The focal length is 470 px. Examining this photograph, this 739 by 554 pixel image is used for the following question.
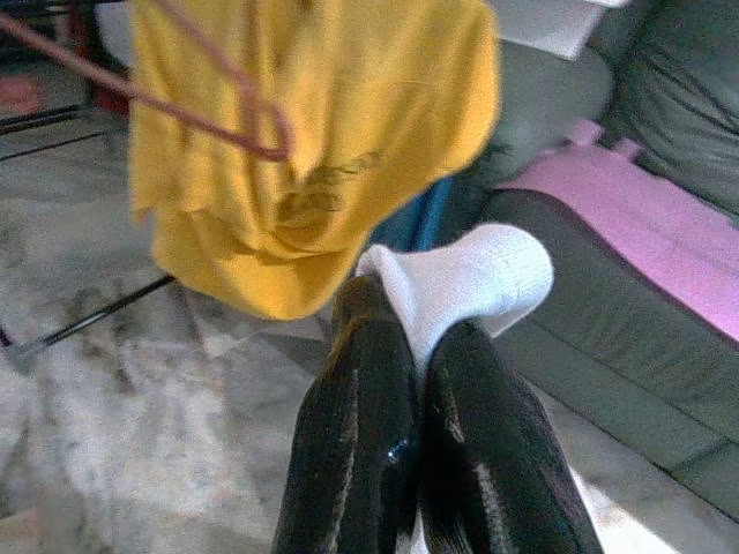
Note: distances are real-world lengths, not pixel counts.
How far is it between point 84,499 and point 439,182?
68.3 cm

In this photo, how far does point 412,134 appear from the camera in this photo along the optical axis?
53.8cm

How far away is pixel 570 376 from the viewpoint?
861 millimetres

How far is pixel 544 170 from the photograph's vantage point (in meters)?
0.79

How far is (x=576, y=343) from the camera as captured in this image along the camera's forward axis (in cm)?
80.3

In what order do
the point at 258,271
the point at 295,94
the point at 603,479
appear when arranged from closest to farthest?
the point at 295,94
the point at 258,271
the point at 603,479

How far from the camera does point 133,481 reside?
712 millimetres

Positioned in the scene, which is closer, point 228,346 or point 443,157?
point 443,157

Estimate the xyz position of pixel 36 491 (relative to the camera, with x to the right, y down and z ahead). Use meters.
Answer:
(-0.485, 0.315, 0.678)

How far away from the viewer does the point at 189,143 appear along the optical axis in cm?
52.2

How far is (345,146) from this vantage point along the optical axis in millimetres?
535

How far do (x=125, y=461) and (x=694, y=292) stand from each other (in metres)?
0.90

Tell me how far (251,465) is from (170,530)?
0.14m

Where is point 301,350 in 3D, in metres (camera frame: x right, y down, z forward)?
(-0.139, 0.152, 0.939)

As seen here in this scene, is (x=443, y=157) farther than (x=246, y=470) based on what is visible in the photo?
No

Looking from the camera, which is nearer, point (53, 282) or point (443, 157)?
point (443, 157)

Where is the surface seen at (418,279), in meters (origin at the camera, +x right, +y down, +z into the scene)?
(0.008, 0.001, 0.082)

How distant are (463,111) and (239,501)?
646mm

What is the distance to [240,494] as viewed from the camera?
728 mm

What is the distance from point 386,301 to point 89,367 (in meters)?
0.91

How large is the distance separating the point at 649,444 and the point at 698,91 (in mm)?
705

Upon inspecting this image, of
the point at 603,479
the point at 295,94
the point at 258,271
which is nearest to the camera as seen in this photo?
the point at 295,94

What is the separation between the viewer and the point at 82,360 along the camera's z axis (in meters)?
0.83
